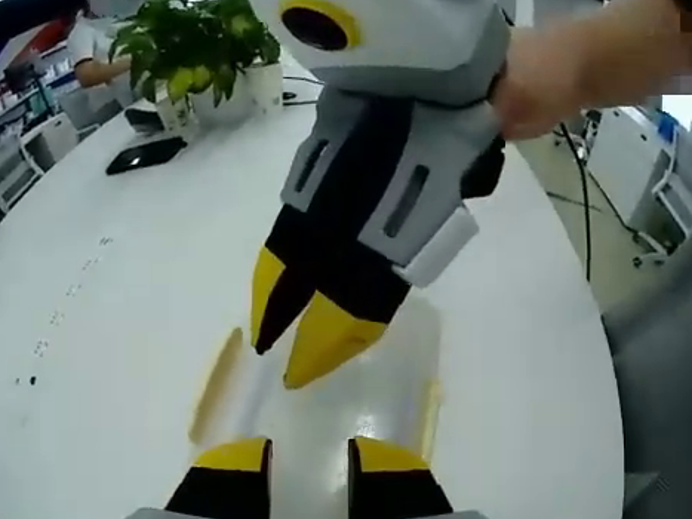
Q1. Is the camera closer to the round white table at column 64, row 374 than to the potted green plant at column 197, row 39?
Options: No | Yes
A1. Yes

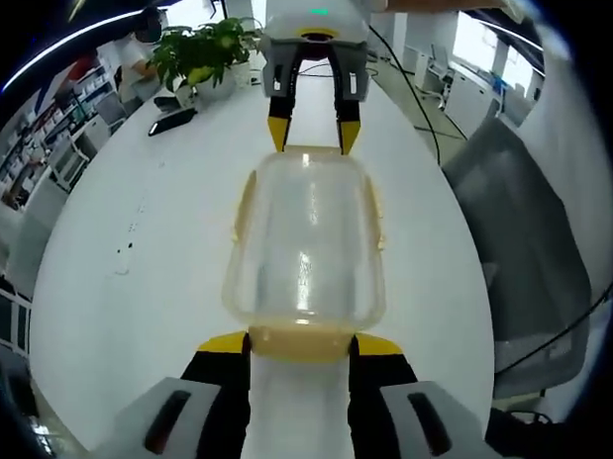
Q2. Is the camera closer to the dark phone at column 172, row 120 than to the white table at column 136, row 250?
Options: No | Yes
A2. No

